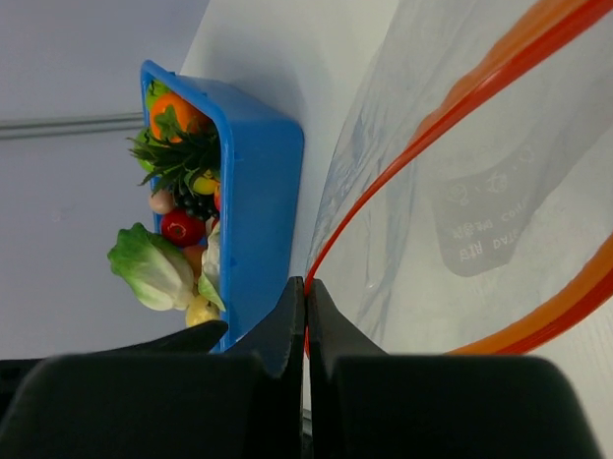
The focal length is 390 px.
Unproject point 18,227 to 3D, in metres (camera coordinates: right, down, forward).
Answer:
(-0.574, -0.004, 0.765)

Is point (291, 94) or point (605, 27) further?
point (291, 94)

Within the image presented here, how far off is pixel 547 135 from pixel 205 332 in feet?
0.875

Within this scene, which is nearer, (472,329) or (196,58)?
(472,329)

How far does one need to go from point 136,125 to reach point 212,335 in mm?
821

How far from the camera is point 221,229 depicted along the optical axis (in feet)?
1.514

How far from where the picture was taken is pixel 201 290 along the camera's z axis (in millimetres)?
537

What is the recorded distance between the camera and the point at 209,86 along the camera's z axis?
1.718ft

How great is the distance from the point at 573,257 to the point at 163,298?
1.711 feet

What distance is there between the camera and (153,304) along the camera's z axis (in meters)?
0.603

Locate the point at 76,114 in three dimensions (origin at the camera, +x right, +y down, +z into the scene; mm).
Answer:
(-496, -248, 829)

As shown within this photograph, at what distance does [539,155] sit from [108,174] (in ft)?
2.826

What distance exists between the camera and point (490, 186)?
310 millimetres

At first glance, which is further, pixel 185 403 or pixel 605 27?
pixel 605 27

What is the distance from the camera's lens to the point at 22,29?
0.565 m

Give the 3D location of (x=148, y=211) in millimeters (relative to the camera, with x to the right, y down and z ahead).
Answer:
(-369, -41, 900)

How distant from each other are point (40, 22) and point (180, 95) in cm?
28.5

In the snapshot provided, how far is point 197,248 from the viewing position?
2.251 ft

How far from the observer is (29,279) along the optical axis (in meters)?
0.757

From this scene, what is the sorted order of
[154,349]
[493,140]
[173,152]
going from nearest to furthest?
[154,349]
[493,140]
[173,152]

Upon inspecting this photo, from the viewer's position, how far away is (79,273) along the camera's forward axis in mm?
802

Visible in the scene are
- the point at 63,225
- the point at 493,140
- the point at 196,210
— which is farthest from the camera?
the point at 63,225

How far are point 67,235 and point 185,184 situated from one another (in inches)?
14.98
